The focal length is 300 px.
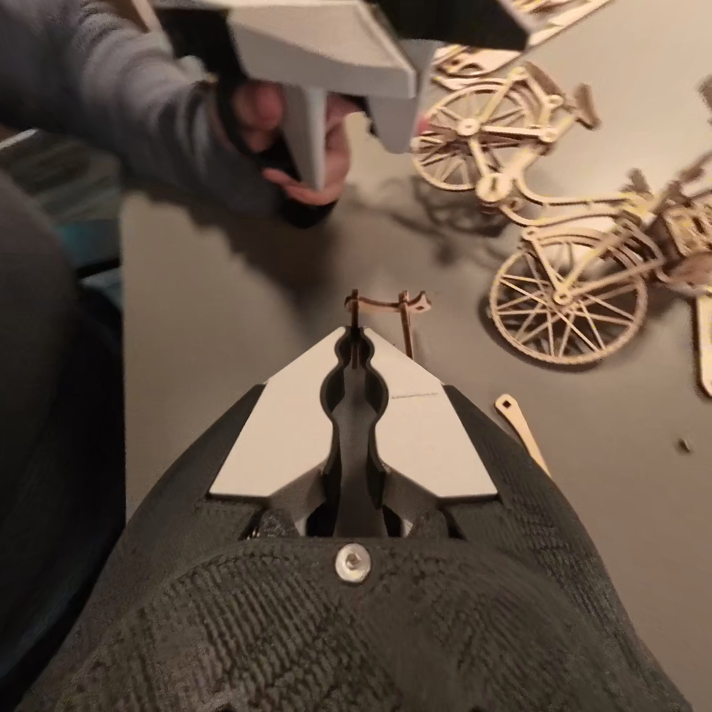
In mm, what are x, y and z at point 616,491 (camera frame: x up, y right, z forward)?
(-58, 110, 127)

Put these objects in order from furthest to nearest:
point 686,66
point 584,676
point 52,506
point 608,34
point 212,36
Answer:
point 608,34 > point 686,66 > point 52,506 > point 212,36 > point 584,676

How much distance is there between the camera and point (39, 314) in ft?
0.567

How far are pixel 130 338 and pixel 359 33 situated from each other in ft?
0.703

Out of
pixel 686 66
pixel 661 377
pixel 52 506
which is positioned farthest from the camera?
pixel 686 66

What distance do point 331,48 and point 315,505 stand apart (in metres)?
0.122

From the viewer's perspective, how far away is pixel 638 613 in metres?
0.111

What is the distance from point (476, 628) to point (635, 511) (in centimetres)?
12.8

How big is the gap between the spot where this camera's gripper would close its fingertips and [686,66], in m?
0.306

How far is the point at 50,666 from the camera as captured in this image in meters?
0.043

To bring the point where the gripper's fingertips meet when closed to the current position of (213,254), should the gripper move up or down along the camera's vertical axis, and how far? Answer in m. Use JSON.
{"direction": "up", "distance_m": 0.063}

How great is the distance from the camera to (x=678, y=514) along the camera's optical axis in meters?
0.120

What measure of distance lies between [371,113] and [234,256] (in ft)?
0.420

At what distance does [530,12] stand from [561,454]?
0.373 metres

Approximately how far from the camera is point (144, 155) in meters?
0.241

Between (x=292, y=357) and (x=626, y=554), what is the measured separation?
175mm

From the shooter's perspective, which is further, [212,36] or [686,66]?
[686,66]

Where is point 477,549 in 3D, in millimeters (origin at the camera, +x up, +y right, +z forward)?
(-34, 21, 52)

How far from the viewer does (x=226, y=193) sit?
217mm

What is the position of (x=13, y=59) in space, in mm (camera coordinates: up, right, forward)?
(218, -251, 219)

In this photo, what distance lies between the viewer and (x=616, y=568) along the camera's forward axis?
117 mm

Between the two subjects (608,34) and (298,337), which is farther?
(608,34)

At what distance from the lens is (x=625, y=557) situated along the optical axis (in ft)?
0.387

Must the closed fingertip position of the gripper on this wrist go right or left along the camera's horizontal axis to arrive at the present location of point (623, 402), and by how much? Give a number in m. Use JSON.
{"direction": "right", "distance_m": 0.125}

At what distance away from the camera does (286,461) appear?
0.235ft

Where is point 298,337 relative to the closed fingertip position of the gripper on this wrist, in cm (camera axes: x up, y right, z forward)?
(-0.2, -3.5, 3.0)

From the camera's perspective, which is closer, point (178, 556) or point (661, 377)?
point (178, 556)
